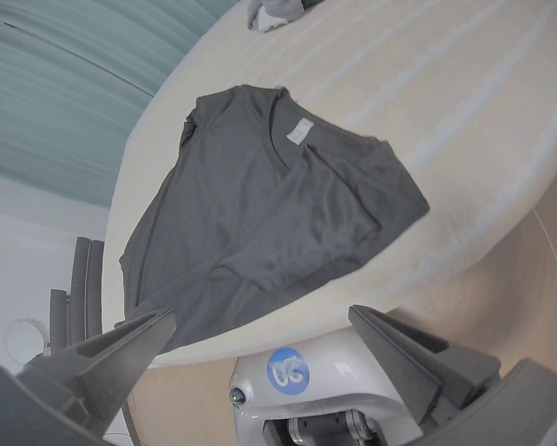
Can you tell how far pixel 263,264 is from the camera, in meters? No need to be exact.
Around 0.19 m.
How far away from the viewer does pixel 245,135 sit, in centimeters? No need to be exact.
Roughly 26 cm.
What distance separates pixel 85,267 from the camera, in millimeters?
It's 1367 mm away.
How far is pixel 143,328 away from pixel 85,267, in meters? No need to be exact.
Roughly 2.38 m.
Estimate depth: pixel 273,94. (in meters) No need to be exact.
It's 0.24 m away.
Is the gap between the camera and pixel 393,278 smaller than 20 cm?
Yes.
